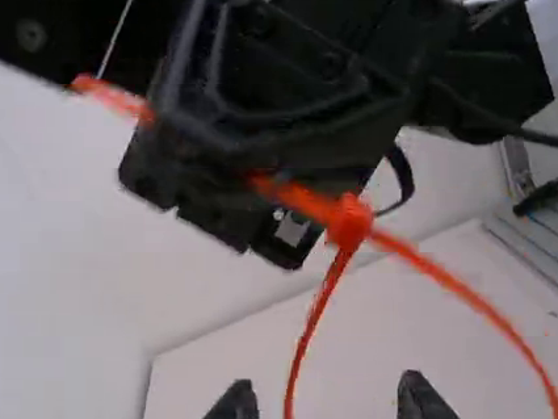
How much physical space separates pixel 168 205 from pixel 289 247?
42 mm

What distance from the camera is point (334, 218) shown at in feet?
0.424

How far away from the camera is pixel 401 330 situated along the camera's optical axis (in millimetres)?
781

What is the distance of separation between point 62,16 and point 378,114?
0.324 feet

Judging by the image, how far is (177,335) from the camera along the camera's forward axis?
3.298ft

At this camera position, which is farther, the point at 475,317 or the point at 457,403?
the point at 475,317

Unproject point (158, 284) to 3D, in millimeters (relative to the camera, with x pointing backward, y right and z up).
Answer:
(-959, -219, -137)

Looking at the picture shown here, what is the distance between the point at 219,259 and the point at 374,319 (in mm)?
306

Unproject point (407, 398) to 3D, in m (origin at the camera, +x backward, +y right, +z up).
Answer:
(-0.085, 0.022, -0.032)

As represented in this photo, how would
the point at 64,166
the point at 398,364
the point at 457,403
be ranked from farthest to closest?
the point at 64,166 > the point at 398,364 > the point at 457,403

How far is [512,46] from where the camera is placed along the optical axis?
239 mm

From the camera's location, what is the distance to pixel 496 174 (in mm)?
951

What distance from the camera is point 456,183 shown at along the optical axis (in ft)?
3.120

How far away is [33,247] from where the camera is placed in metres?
0.789

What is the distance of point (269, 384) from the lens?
0.800 meters

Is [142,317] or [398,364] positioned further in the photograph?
[142,317]

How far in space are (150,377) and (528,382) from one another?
0.653 m

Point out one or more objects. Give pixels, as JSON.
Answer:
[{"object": "cable tie", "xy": [347, 220]}]
